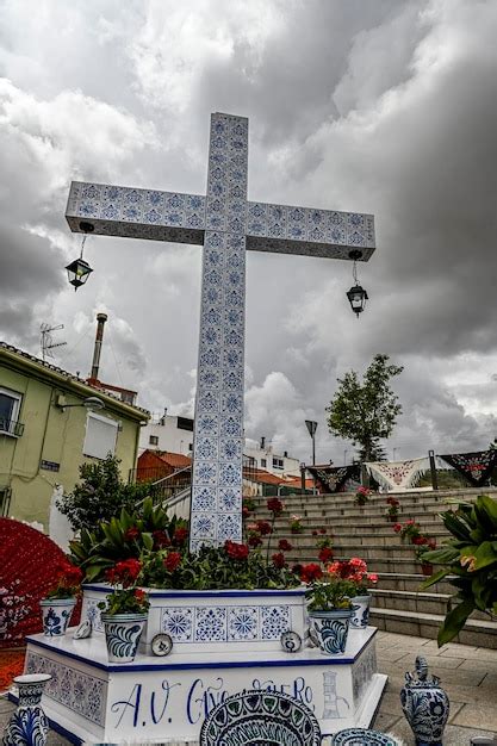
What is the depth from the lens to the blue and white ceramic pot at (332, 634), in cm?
288.1
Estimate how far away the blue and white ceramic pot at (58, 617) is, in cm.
345.3
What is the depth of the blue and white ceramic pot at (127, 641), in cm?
265.8
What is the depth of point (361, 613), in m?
3.991
